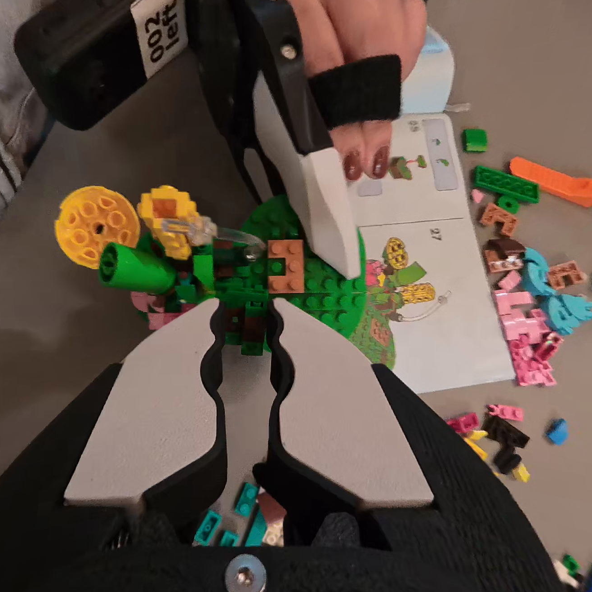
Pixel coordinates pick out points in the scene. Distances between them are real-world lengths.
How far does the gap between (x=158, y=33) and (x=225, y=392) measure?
0.616ft

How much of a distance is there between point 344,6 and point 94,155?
0.538 feet

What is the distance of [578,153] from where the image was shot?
1.044 feet

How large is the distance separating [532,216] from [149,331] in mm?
279

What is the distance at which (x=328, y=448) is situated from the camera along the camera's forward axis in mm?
71

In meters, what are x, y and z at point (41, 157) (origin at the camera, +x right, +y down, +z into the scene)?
(-0.162, -0.087, 0.218)

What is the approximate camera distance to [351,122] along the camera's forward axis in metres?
0.16

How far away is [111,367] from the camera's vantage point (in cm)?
8.7

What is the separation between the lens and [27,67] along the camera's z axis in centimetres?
14.9

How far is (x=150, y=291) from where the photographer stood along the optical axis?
0.14 m

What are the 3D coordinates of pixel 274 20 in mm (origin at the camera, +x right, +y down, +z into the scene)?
(-10, -102, 145)

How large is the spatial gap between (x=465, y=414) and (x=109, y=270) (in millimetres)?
221

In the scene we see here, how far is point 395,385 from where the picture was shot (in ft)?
0.30

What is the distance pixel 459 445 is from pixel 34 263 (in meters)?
0.23

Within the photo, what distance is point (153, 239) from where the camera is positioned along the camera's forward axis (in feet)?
0.49

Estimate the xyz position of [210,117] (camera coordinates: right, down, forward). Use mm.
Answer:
(-61, -120, 254)

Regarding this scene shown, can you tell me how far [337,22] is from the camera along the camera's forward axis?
168 millimetres

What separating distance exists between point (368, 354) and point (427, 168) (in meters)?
0.14
